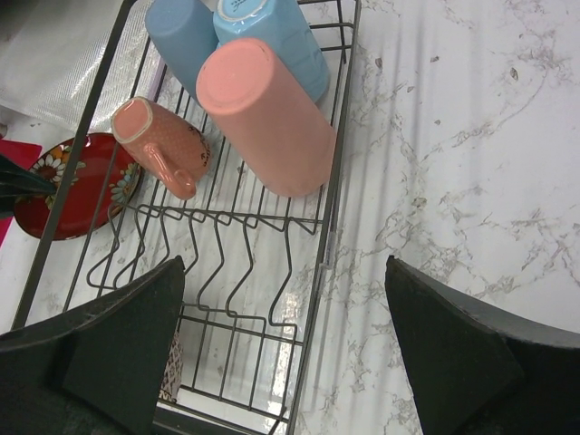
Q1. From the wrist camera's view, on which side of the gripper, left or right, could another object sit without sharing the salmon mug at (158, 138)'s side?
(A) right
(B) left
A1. (A)

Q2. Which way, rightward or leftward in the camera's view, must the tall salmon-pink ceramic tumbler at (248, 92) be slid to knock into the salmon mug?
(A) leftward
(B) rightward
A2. (A)

